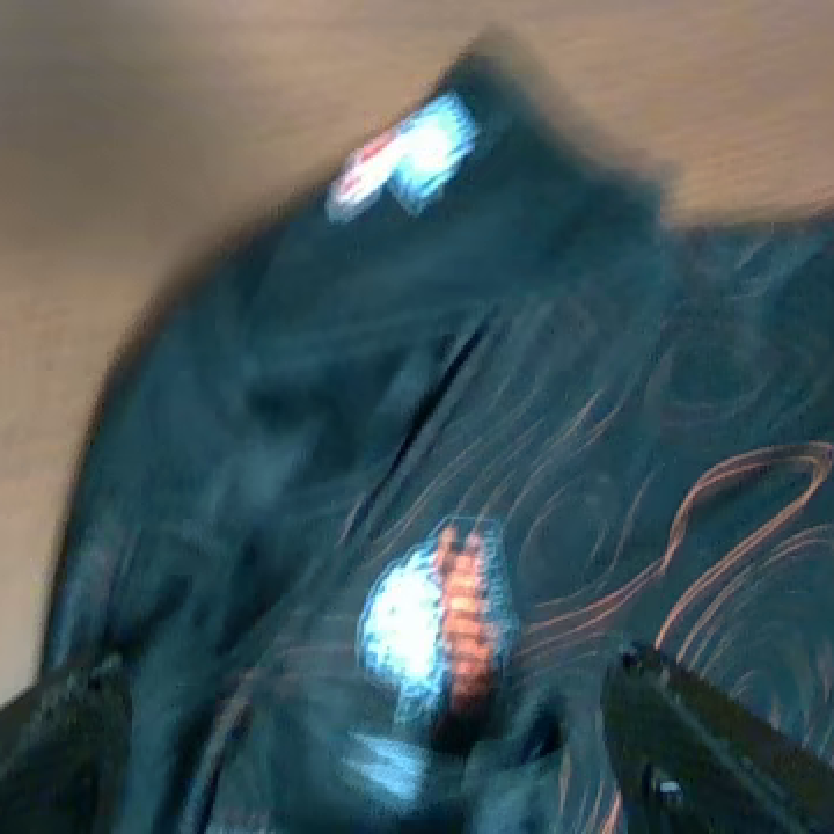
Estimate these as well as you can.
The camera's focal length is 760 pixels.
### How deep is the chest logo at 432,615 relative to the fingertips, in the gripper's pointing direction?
Around 15.9 cm to go.

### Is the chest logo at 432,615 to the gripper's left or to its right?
Should be right.

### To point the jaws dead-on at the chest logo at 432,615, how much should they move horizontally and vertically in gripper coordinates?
It's 2.4 cm right and 12.6 cm down.

